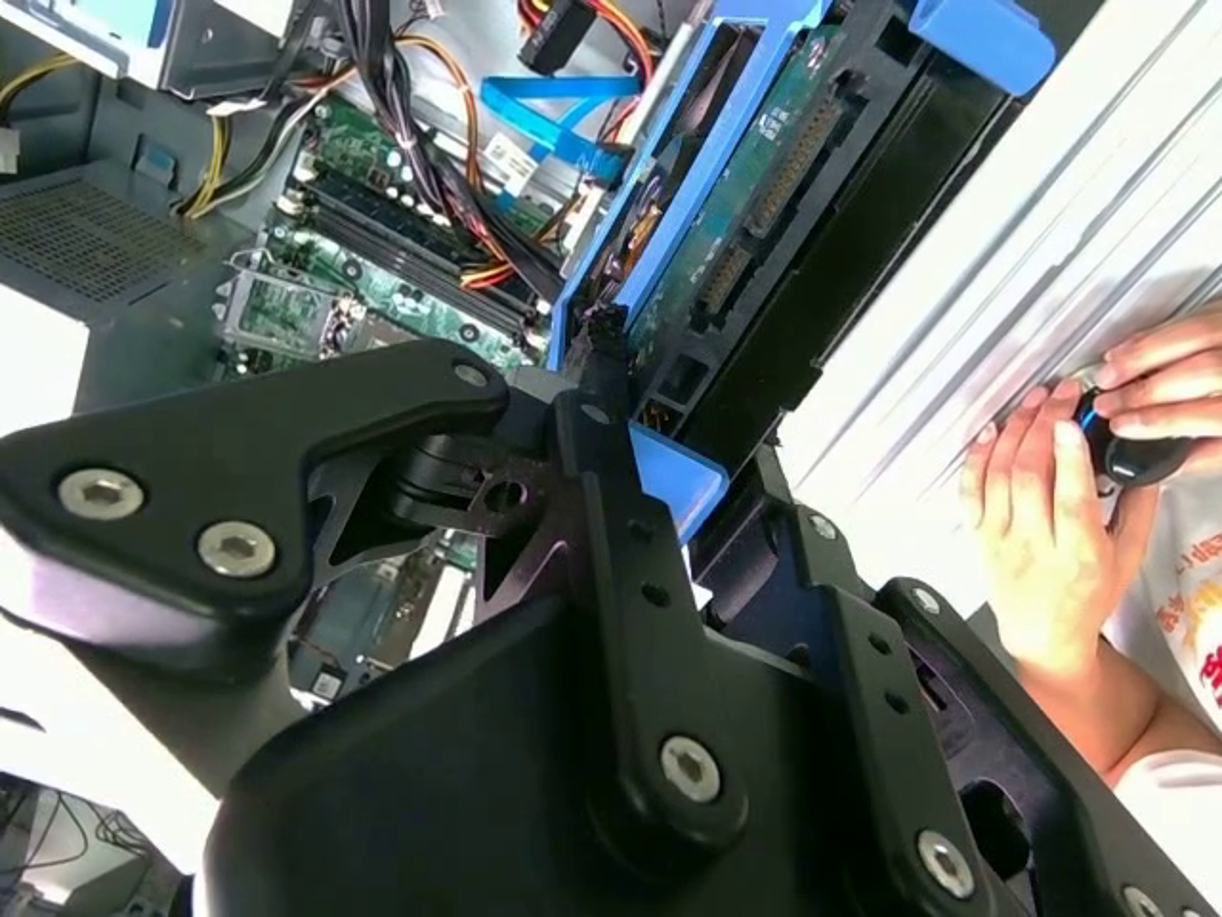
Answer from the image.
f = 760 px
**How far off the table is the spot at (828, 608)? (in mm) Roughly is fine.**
358 mm

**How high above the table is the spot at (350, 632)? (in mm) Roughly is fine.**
109 mm

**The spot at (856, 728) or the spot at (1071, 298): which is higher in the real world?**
the spot at (856, 728)

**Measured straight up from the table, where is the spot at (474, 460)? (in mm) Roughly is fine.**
343 mm

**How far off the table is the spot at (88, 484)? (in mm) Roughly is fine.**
382 mm

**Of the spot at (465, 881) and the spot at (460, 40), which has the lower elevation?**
the spot at (460, 40)

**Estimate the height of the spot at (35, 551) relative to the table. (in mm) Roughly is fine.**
390 mm

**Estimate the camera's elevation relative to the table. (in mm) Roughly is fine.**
434 mm

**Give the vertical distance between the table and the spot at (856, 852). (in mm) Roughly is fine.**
392 mm

